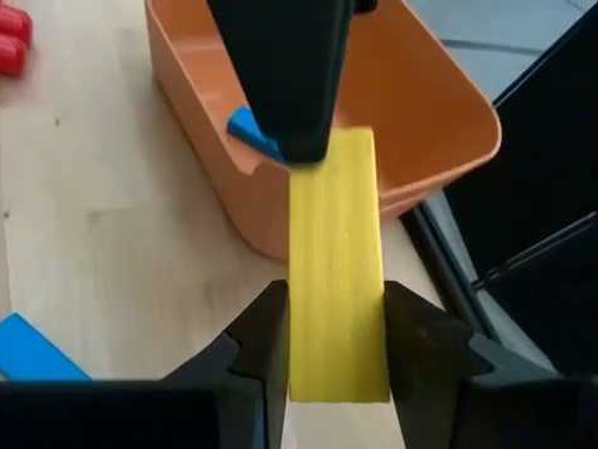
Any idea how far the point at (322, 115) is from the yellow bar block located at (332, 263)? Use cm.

About 4.1 centimetres.

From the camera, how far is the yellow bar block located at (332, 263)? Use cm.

About 10.3 centimetres.

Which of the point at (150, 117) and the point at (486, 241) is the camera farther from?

The point at (486, 241).

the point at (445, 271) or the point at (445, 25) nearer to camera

The point at (445, 271).

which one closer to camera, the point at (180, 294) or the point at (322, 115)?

The point at (322, 115).

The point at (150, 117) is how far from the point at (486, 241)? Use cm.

About 134.4 centimetres.

